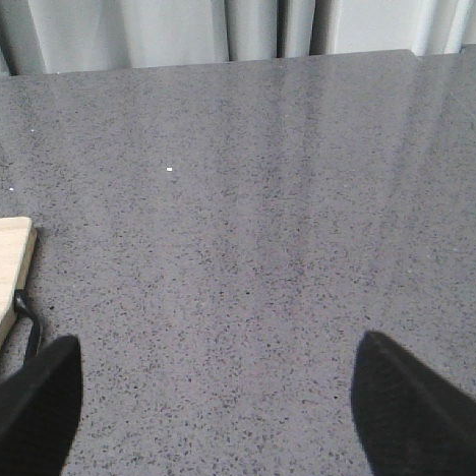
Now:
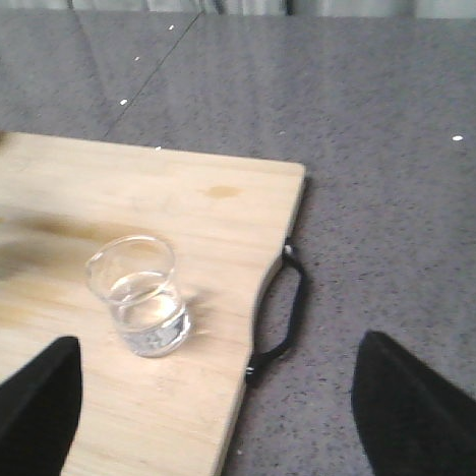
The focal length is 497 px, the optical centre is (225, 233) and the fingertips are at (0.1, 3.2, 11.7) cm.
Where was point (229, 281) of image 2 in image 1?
out of view
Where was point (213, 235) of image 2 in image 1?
out of view
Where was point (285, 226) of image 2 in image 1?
[12, 279]
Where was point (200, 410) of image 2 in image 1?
out of view
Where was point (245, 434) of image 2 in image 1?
out of view
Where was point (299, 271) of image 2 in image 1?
[33, 319]
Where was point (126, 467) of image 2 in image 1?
out of view
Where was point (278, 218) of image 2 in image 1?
[5, 273]
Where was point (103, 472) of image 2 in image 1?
out of view
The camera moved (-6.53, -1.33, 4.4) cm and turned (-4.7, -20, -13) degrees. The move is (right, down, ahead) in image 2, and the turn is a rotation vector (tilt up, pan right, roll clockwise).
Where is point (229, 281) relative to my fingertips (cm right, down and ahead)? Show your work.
Match in image 1: out of view, so can't triangulate
Depth ~ 33.2 cm
Right of the camera = (x - centre x) * depth / focal length = (229 - 225) * 33.2 / 497 = 0.3 cm
Down from the camera = (y - centre y) * depth / focal length = (281 - 233) * 33.2 / 497 = 3.2 cm
From the fingertips = (right, down, depth) - fingertips = (0.3, 3.2, 33.2) - (0.1, 3.2, 11.7) = (0.2, 0.0, 21.5) cm
Between the fingers? no
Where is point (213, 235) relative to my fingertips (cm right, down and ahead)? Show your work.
Match in image 1: out of view, so can't triangulate
Depth ~ 36.3 cm
Right of the camera = (x - centre x) * depth / focal length = (213 - 225) * 36.3 / 497 = -0.9 cm
Down from the camera = (y - centre y) * depth / focal length = (235 - 233) * 36.3 / 497 = 0.1 cm
From the fingertips = (right, down, depth) - fingertips = (-0.9, 0.1, 36.3) - (0.1, 3.2, 11.7) = (-1.0, -3.1, 24.6) cm
Between the fingers? no
